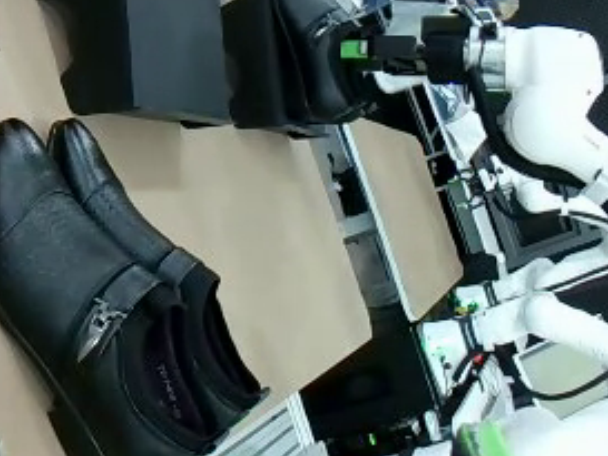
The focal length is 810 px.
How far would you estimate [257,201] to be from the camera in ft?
3.328

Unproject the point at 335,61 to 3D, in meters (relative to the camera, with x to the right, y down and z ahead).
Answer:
(0.043, -0.222, 1.063)

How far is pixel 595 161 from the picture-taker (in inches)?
37.60

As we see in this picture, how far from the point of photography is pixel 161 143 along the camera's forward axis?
822 millimetres

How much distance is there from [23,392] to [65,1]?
364 mm

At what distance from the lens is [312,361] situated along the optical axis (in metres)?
1.017

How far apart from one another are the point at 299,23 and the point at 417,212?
1768 mm

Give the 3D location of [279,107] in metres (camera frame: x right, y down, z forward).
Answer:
(-0.031, -0.155, 1.036)

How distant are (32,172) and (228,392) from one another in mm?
211

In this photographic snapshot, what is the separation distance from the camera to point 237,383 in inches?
23.62

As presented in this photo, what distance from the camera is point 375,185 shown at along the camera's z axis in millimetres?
2287

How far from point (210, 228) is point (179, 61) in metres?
0.198

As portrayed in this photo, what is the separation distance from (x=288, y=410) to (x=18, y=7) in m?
0.787

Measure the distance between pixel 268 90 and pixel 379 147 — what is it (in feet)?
5.128

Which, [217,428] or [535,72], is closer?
[217,428]

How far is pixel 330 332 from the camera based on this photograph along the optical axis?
111.4 cm

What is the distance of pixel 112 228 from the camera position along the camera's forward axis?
0.587 meters

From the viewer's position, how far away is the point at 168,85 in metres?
0.714

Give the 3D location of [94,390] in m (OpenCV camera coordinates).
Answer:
(-0.132, 0.104, 0.495)
